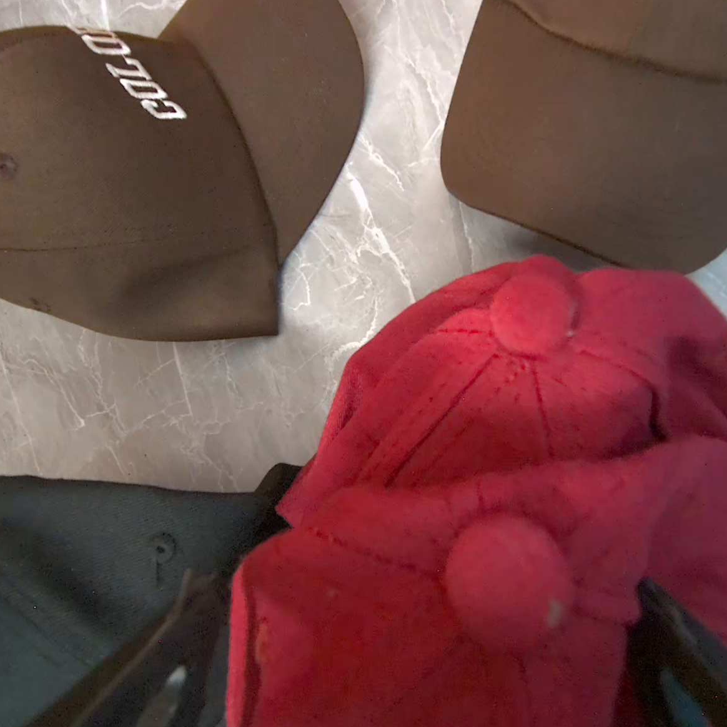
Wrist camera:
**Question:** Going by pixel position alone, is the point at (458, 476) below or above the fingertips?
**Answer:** Above.

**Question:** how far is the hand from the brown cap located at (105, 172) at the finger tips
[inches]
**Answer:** Approx. 7.7 inches.

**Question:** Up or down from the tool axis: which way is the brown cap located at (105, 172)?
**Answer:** Up.

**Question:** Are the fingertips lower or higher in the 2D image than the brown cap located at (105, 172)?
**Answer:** Lower.

